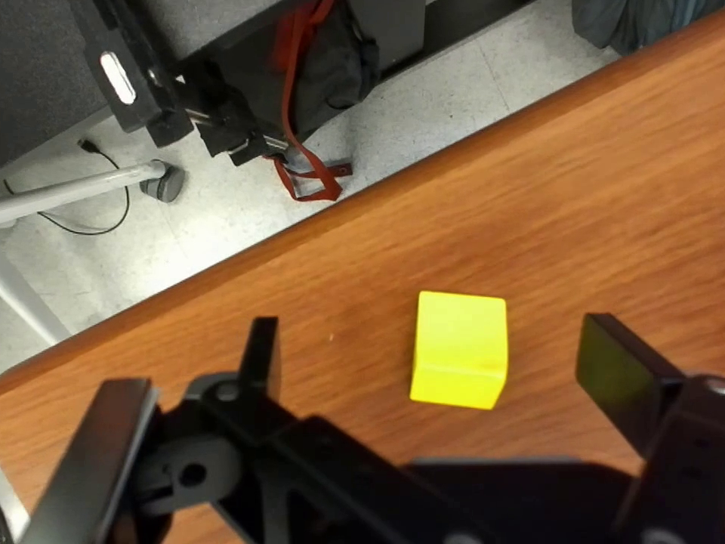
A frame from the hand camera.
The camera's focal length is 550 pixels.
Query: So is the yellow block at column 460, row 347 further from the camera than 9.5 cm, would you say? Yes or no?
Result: Yes
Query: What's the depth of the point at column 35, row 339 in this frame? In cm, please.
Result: 103.4 cm
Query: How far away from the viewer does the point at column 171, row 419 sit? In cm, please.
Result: 11.1 cm
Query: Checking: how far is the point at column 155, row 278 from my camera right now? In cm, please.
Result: 99.0 cm
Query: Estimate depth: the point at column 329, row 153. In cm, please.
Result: 92.5 cm
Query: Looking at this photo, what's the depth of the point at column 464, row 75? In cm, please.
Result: 88.2 cm
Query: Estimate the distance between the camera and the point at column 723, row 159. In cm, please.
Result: 17.9 cm
